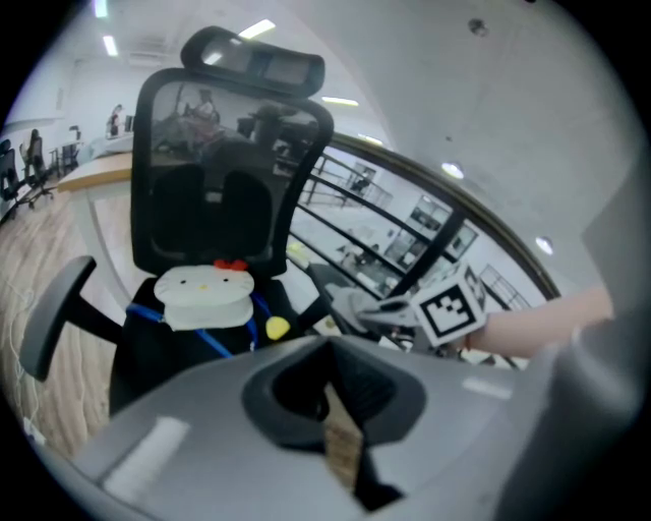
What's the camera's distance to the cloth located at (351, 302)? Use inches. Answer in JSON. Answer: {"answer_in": 11.4}
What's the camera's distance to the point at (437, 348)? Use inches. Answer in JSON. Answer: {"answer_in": 6.3}
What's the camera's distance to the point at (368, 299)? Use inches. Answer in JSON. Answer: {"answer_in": 11.1}
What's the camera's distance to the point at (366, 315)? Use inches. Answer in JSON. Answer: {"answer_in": 9.9}
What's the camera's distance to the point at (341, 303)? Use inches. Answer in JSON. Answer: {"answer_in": 11.6}
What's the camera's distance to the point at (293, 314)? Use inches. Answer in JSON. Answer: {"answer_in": 17.6}
